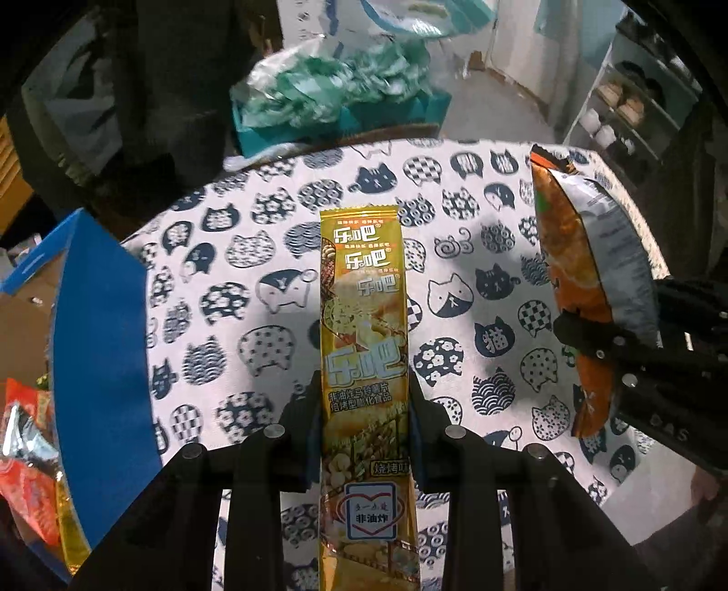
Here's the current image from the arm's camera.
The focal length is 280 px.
The real-world distance between the long yellow snack pack at (362,318) and the bench at (255,236) is approximately 16.5cm.
The real-world distance between the spot at pixel (340,513) and the spot at pixel (498,250) is approximately 25.0cm.
The real-world distance between the spot at pixel (245,147) and the spot at pixel (422,129) is approximately 28.9cm.
The real-world distance between the spot at pixel (242,163) and the spot at pixel (236,202) is approximately 16.3cm.
Measured from the camera, the spot at pixel (236,202) is 23.7cm away.
